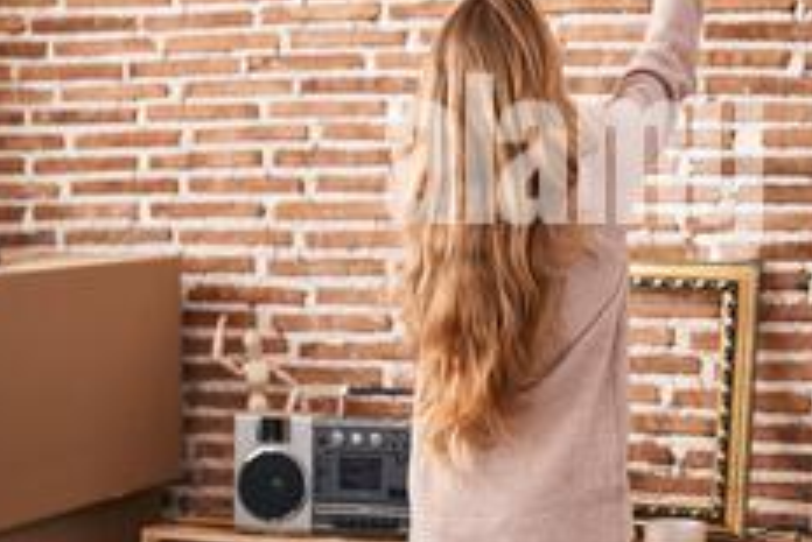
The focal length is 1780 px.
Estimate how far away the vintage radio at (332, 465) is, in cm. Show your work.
Edges: (233, 474), (408, 474)
True span ~ 35.7 cm
Span in the image = 408 - 233 = 175 px
Distance = focal length * true span / span in the image = 1780 * 35.7 / 175 = 363.1 cm
